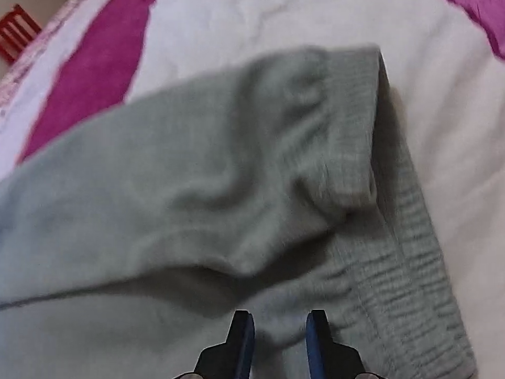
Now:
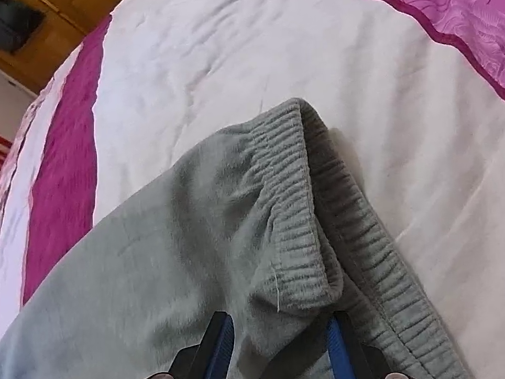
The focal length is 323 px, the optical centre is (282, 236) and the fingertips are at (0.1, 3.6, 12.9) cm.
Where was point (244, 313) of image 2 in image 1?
[276, 200]
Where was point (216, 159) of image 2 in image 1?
[292, 64]
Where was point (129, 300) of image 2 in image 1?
[154, 167]
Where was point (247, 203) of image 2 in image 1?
[307, 110]
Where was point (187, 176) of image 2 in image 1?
[256, 72]
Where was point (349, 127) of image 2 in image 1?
[406, 90]
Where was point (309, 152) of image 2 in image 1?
[378, 86]
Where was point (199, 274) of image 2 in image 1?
[240, 156]
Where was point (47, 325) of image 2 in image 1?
[45, 185]
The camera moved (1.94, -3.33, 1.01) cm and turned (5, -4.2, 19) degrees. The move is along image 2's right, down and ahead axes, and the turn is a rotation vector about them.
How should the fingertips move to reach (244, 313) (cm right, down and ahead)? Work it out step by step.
Match in image 1: (276, 200)
Lens distortion: small
Without the rotation = (276, 200) rotated by (-5, 4.2, -19) degrees = (293, 228)
Shift in y = 228 - 313 = -85 px
Pixels from centre = 228 - 236 = -8 px
Depth = (focal length * move down - pixels from centre * move ahead) / shift = (323 * (-3.33) - (-8) * 1.01) / (-85) = (-1075.59 - (-8.08)) / (-85) = -1067.51 / (-85) = 12.6 cm
Right of the camera = (x - centre x) * depth / focal length = (244 - 282) * 12.6 / 323 = -1.5 cm
Down from the camera = (y - centre y) * depth / focal length = (313 - 236) * 12.6 / 323 = 3.0 cm
From the fingertips = (right, down, depth) - fingertips = (-1.5, 3.0, 12.6) - (0.1, 3.6, 12.9) = (-1.6, -0.6, -0.3) cm
Would closing now pinch that exact spot? yes
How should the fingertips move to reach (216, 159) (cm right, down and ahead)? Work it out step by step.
Match in image 1: (292, 64)
Lens distortion: too large to triangulate
Estimated depth ≈ 14.1 cm
Right of the camera ≈ -3.0 cm
Down from the camera ≈ -3.5 cm
From the fingertips = (right, down, depth) - fingertips = (-3.0, -3.5, 14.1) - (0.1, 3.6, 12.9) = (-3.1, -7.1, 1.2) cm
Would closing now pinch that exact spot? no
